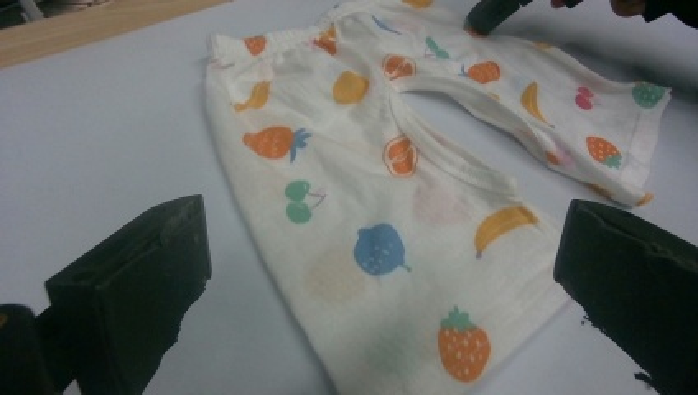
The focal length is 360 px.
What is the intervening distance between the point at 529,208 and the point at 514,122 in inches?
2.81

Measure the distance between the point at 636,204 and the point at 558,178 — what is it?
0.157ft

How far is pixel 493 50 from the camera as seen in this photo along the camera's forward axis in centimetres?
31.9

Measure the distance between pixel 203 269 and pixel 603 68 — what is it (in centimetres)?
38.2

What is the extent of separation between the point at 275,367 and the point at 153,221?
10.1cm

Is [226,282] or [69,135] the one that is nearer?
[226,282]

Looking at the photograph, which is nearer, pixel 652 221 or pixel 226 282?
pixel 226 282

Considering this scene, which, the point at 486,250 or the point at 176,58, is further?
the point at 176,58

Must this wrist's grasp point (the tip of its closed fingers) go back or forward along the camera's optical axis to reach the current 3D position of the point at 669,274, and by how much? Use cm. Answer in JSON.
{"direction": "back", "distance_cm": 5.2}

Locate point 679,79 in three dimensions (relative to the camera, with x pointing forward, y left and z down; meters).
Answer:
(0.323, -0.300, -0.107)

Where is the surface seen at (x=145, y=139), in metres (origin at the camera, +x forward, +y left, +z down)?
(0.219, 0.125, -0.036)

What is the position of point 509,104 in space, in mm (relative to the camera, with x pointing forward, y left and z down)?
(247, -111, -65)

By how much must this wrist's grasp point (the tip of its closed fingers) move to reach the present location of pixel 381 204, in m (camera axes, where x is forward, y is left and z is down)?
(0.087, -0.008, -0.004)

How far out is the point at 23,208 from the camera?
182 millimetres

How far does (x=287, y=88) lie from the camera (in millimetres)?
256

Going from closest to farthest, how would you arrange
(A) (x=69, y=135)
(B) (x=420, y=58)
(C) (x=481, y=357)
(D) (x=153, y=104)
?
(C) (x=481, y=357) < (A) (x=69, y=135) < (D) (x=153, y=104) < (B) (x=420, y=58)

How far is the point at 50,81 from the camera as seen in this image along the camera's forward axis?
241mm

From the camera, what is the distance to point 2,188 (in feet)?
0.616

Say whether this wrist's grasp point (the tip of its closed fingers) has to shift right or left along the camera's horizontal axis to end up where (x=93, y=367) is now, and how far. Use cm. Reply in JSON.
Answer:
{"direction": "left", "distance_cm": 5.1}

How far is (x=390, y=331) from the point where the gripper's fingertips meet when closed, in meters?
0.072

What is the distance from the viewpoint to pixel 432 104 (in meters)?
0.262

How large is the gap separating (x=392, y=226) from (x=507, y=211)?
0.069m

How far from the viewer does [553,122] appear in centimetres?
26.7

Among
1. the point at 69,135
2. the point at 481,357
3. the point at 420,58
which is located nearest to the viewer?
the point at 481,357

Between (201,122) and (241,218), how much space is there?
3.24 inches

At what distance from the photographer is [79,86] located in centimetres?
24.1

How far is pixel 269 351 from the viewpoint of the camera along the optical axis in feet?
0.501
